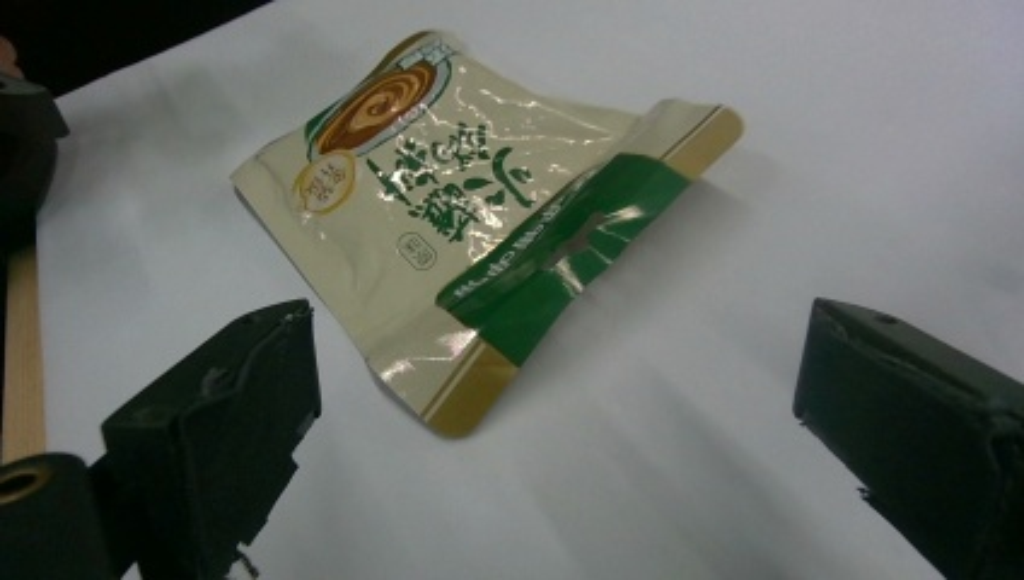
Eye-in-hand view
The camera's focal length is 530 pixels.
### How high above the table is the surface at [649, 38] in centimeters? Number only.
0.0

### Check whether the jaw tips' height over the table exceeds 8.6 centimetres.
No

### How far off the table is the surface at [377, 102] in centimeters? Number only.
1.8

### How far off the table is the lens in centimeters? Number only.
13.3

